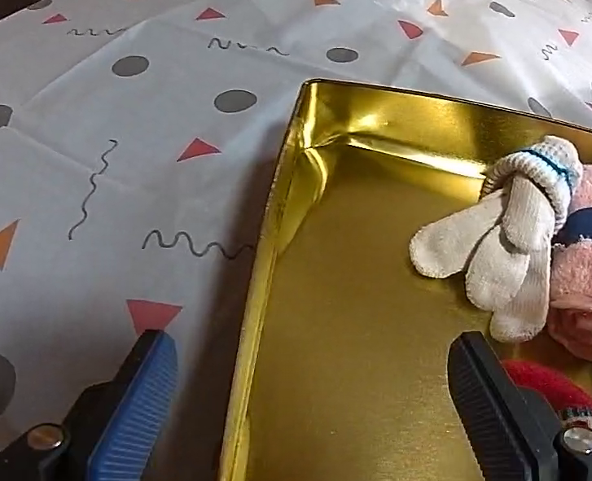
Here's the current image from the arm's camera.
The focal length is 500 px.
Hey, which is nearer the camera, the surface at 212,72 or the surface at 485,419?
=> the surface at 485,419
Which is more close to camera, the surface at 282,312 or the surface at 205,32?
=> the surface at 282,312
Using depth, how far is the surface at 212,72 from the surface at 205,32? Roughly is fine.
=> approx. 3 inches
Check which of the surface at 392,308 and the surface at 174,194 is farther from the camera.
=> the surface at 174,194
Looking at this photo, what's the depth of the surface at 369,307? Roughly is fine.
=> approx. 9 inches
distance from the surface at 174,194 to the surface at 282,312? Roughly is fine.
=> approx. 4 inches
